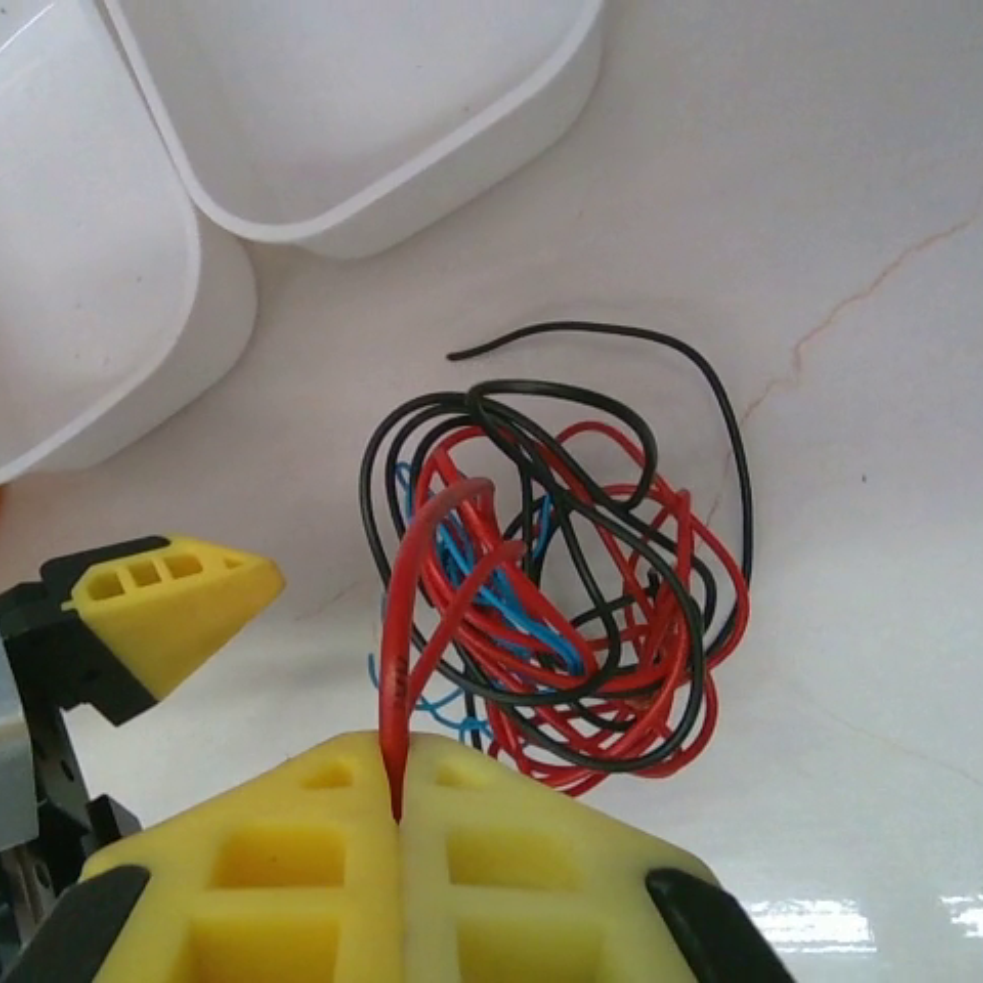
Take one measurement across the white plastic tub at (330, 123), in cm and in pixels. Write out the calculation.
Physical size ≈ 14.8 cm
Opposite edges: (160, 129), (566, 129)
Apparent size = 566 − 160 = 406 px
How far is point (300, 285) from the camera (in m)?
0.345
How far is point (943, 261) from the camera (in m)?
0.259
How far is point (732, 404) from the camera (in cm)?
28.1
